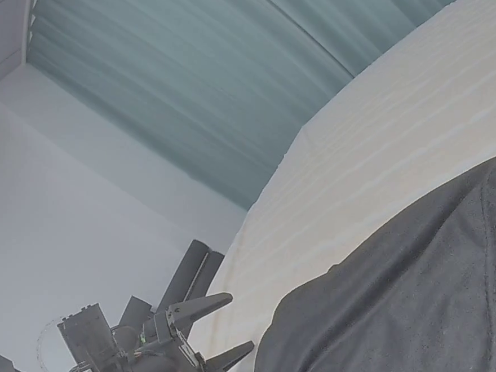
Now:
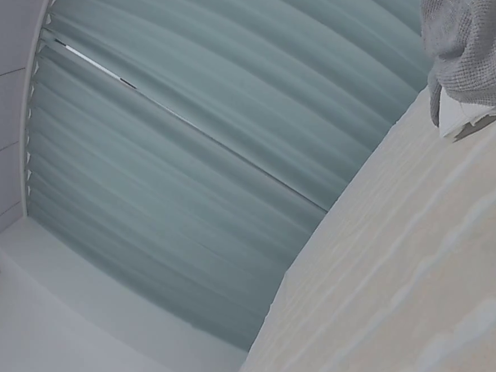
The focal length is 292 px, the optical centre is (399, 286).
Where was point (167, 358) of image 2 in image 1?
[162, 205]
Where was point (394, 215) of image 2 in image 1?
[467, 71]
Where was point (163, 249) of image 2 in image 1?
[173, 93]
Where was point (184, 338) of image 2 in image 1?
[180, 187]
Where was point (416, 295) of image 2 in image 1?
out of view
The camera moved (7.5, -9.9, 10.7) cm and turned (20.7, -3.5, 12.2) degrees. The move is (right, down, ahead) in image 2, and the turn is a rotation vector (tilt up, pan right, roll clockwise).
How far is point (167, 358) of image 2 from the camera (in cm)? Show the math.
Match in image 1: (162, 205)
Lens distortion: too large to triangulate
Depth by eye ~ 188.8 cm
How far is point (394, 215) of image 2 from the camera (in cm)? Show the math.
Match in image 1: (467, 71)
Lens distortion: too large to triangulate
Depth by eye ~ 33.4 cm
